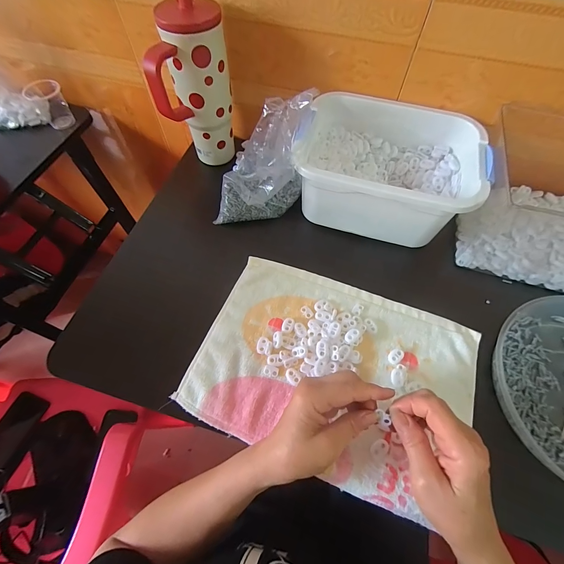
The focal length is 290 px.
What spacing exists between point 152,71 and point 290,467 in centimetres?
48.4

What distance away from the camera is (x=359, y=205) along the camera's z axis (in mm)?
430

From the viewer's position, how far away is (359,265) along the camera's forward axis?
50.9 centimetres

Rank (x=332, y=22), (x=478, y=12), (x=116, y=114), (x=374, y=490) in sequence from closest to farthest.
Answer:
(x=374, y=490) < (x=478, y=12) < (x=332, y=22) < (x=116, y=114)

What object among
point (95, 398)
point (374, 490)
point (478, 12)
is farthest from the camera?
point (95, 398)

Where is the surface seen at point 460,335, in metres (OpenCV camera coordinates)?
(0.239, 0.072, 0.390)

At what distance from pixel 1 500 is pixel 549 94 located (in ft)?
3.855

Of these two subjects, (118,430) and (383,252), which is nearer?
(383,252)

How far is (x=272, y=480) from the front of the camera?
0.270 m

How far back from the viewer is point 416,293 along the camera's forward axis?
1.569ft

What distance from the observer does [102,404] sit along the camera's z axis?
0.750 m

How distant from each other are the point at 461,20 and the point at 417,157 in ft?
0.541

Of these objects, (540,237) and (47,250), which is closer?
(540,237)

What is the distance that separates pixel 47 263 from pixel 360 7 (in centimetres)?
128.8

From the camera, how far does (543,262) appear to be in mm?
427

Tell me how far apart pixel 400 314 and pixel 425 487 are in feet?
0.705

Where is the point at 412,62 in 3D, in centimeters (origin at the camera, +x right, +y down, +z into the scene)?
(18.2, -30.6, 40.6)

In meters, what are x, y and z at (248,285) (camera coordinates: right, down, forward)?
(-0.049, 0.005, 0.422)

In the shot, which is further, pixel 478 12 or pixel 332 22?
pixel 332 22

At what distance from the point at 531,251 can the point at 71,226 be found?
38.02 inches

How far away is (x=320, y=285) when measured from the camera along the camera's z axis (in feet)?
1.405

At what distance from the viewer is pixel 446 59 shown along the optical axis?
39.0 cm

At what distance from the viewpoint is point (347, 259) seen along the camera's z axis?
1.678 ft
